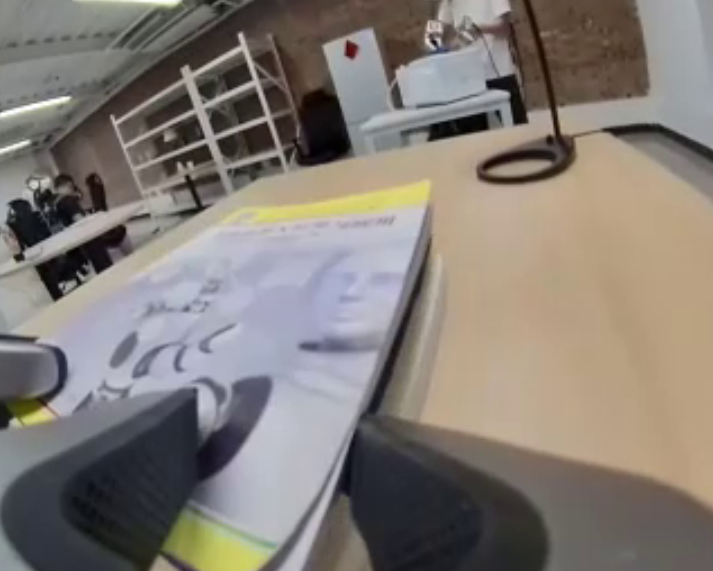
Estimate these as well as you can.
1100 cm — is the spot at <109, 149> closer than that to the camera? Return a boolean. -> true
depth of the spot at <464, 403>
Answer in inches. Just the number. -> 9
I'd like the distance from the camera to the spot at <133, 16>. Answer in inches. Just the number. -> 108
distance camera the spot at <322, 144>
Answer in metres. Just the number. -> 3.81
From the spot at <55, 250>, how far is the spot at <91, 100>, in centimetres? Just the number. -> 528
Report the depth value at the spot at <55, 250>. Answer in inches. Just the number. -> 47
